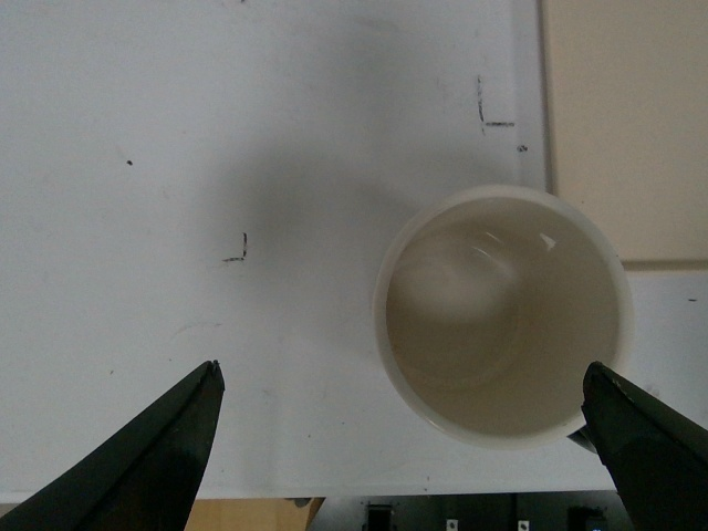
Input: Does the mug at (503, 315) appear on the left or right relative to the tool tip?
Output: Right.
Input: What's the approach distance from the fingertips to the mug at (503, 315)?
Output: The mug at (503, 315): 116 millimeters.
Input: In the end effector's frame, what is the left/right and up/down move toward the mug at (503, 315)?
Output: Go 72 millimeters right and 70 millimeters down.
